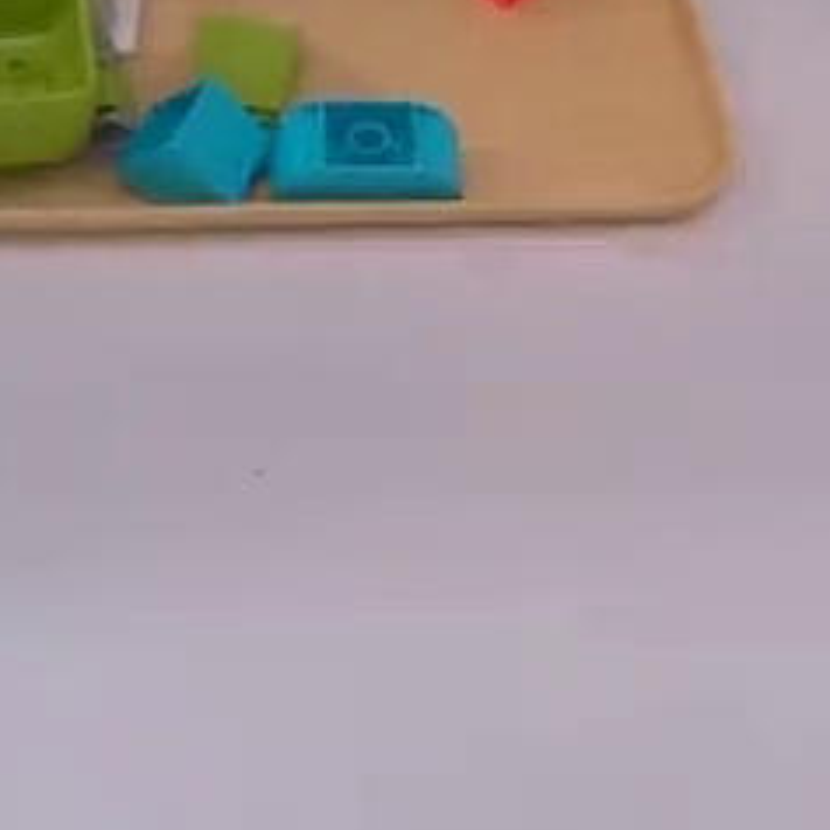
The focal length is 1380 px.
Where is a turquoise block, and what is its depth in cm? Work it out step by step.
Position in the image: (341, 148)
Edge pixels: (274, 152), (457, 152)
Size in the image = 457 - 274 = 183 px
Actual size ≈ 5.9 cm
Distance from the camera = focal length × actual size / size in the image = 1380 × 5.9 / 183 = 44.5 cm
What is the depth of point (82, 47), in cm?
42.9
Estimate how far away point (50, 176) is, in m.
0.444
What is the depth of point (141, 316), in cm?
42.3
